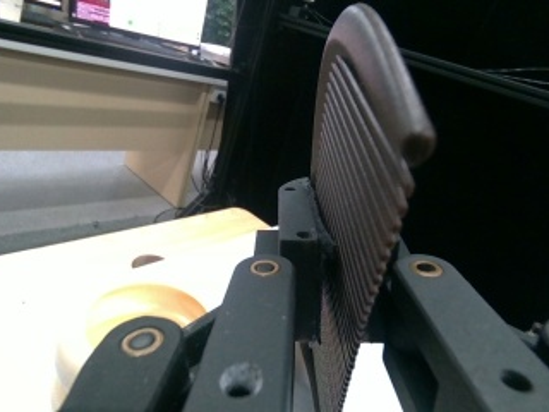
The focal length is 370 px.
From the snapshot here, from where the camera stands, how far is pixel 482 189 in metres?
1.06

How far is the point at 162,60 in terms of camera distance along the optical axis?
1.19 m

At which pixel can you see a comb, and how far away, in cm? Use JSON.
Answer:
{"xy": [357, 198], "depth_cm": 7.5}

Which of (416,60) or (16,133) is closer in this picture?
(416,60)

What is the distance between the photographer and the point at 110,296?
0.829ft

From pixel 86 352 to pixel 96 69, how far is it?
4.809 ft

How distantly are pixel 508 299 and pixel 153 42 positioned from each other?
177.7 cm

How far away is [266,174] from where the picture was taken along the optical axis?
5.132ft

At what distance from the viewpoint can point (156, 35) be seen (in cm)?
177.6

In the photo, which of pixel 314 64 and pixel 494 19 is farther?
pixel 314 64

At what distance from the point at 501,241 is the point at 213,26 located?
66.89 inches

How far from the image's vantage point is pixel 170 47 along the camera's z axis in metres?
1.81

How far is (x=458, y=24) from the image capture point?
1052mm

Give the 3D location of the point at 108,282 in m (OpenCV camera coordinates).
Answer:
(-0.177, 0.082, 0.402)

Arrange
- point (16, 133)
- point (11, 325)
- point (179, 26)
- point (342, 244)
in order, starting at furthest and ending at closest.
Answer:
point (179, 26), point (16, 133), point (11, 325), point (342, 244)

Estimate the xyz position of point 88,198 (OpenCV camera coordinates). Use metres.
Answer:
(-0.916, -0.038, 1.856)

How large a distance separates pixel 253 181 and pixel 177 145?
51.2 cm

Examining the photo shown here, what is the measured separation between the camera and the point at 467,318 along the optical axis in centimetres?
6.0
